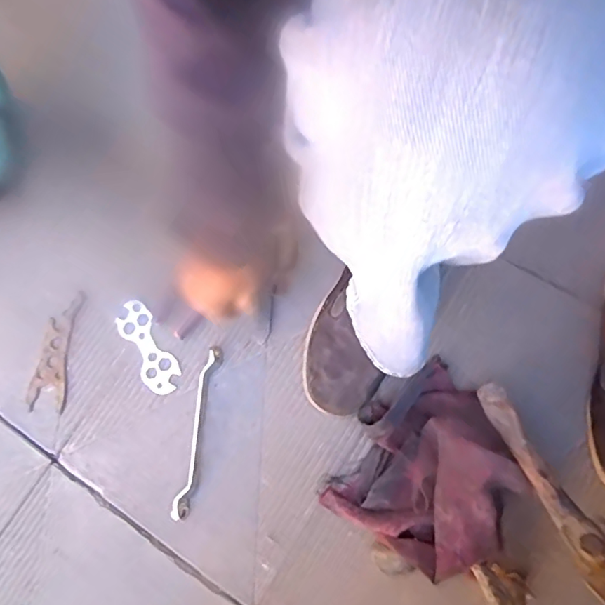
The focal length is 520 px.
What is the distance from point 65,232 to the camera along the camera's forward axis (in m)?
0.712

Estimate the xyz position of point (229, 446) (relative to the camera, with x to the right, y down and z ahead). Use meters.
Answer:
(-0.084, 0.165, 0.592)

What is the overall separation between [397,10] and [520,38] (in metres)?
0.035

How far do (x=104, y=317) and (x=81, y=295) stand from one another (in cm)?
4.5

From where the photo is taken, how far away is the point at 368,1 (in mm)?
151

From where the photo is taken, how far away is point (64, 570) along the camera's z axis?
568 mm

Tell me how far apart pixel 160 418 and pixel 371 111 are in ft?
1.729

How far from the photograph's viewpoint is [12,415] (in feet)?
2.044

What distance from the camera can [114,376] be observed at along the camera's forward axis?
62.9 cm

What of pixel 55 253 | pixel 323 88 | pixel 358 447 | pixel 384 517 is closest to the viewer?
pixel 323 88

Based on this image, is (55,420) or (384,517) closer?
(384,517)

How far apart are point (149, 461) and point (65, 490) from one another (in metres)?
0.102

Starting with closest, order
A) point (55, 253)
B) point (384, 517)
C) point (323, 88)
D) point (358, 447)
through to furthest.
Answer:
1. point (323, 88)
2. point (384, 517)
3. point (358, 447)
4. point (55, 253)

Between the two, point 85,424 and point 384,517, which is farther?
point 85,424

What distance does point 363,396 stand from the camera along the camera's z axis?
1.858 feet

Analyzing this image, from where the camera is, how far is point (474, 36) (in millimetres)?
141

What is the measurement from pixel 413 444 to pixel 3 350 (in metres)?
0.506

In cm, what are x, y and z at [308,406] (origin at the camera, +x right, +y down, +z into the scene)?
(0.7, 12.1, 60.2)

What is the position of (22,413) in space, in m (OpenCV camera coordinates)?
(-0.336, 0.133, 0.622)

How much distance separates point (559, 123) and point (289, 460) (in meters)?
0.502

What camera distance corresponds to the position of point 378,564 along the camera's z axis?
0.526 metres

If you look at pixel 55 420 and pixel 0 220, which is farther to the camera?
pixel 0 220

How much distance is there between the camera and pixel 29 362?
64.0cm
